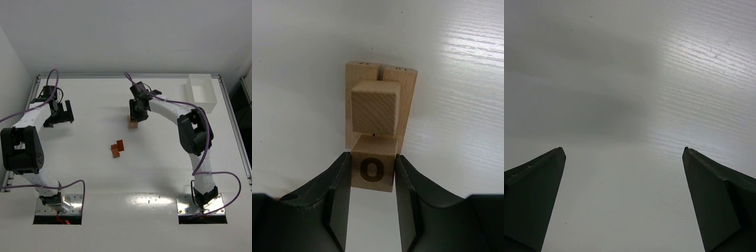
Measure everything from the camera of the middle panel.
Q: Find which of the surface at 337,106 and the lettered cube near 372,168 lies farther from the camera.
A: The surface at 337,106 is further away.
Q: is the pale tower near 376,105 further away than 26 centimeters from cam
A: Nope
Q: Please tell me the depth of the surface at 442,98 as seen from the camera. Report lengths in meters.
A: I'd estimate 0.162 meters.
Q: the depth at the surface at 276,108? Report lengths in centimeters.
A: Looks like 19.6 centimeters.
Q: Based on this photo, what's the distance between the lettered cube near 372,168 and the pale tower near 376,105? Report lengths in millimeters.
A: 41 millimeters
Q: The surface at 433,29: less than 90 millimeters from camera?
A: Nope
